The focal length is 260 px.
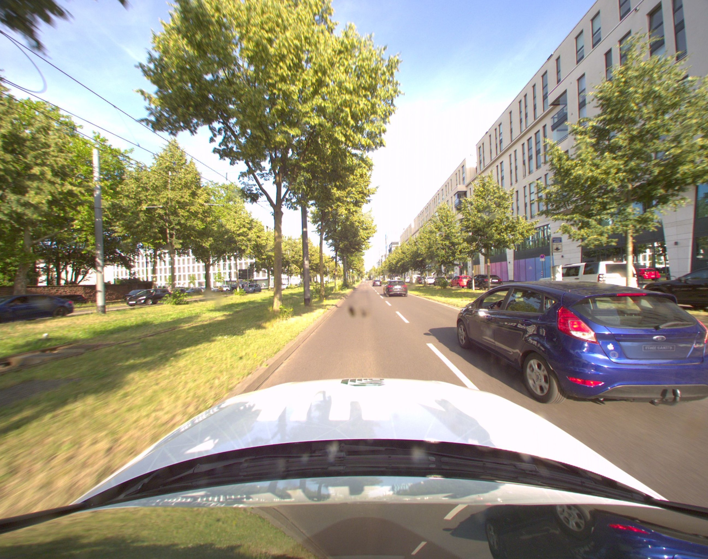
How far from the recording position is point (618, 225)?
29.3 feet

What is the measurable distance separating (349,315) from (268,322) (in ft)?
11.9

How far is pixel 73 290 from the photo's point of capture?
3387cm

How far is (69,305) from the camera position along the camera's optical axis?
48.7 feet

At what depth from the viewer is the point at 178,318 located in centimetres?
1112

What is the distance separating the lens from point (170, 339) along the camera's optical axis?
23.1 feet

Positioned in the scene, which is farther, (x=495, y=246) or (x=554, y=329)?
(x=495, y=246)

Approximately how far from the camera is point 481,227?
18407 millimetres

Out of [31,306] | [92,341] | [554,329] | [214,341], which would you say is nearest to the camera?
[554,329]

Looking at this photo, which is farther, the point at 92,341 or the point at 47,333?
the point at 47,333

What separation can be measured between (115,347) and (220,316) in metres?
5.05

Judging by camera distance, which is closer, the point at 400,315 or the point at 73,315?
the point at 400,315

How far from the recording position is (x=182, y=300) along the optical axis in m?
19.3

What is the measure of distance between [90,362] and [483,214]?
64.7ft

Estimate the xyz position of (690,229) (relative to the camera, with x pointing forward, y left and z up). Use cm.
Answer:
(1772, -2220, 319)

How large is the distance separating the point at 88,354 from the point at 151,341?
3.76 feet

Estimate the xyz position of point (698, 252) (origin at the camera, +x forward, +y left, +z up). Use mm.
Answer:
(18272, -23437, 1754)

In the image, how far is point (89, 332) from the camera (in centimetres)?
792

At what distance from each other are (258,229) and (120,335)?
2371 centimetres

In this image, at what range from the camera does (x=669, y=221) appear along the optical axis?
18938 millimetres

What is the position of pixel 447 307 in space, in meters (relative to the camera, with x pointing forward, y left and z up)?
(13.06, -4.36, -1.46)

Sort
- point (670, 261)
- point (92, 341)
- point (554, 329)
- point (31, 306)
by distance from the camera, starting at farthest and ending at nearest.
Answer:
point (670, 261) → point (31, 306) → point (92, 341) → point (554, 329)

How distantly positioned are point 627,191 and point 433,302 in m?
9.45
